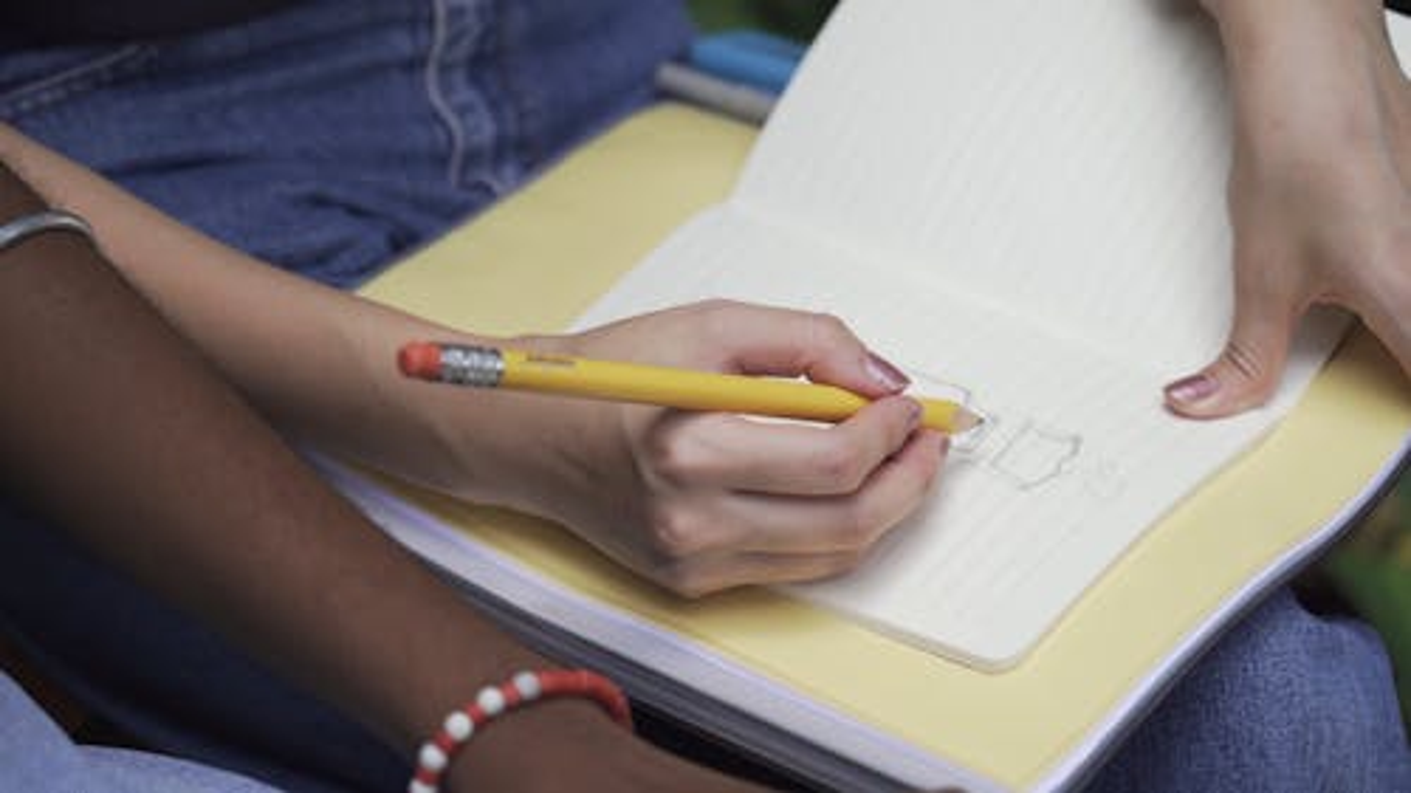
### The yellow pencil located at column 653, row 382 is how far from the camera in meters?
0.809 meters

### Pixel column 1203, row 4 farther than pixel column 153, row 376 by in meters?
0.137 meters

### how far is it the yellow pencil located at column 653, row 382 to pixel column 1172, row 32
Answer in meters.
0.286 meters

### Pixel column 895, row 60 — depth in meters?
1.025 meters

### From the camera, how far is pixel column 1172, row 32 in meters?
0.995 meters

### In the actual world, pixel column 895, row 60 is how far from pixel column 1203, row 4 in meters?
0.112 meters

